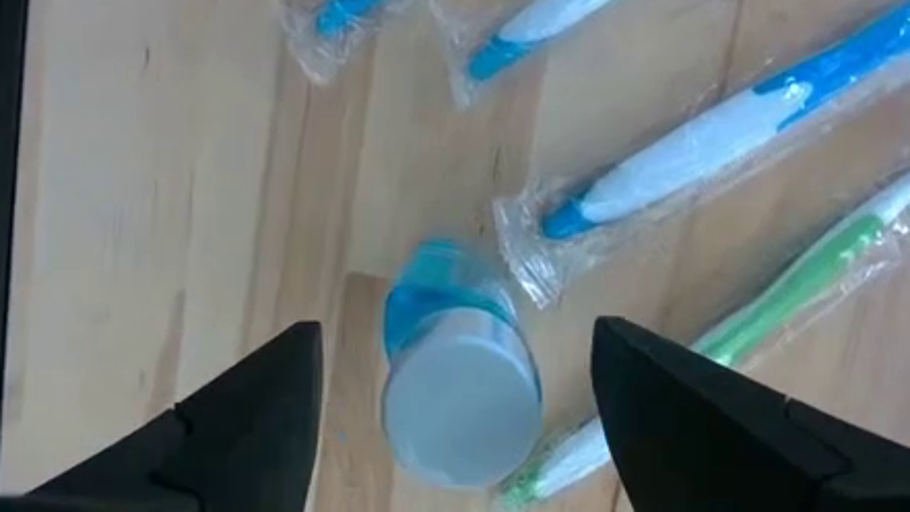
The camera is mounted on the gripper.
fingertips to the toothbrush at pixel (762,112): 106 millimeters
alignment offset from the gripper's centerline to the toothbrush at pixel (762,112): 76 millimeters to the right and 27 millimeters up
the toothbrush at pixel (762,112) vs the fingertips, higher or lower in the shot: higher
